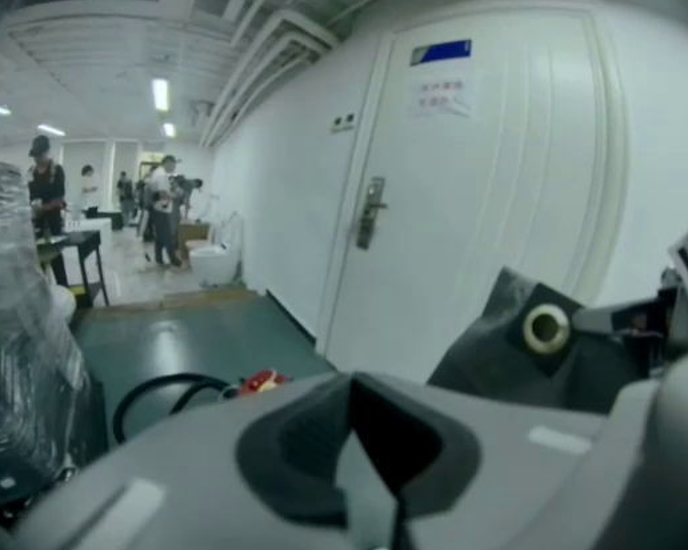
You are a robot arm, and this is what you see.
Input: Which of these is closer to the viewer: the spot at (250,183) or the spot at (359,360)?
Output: The spot at (359,360).
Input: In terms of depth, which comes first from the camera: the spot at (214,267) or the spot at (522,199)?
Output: The spot at (522,199).
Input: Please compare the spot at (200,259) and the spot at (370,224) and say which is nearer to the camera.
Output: The spot at (370,224).
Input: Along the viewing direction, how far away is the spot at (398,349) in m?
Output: 0.865 metres.
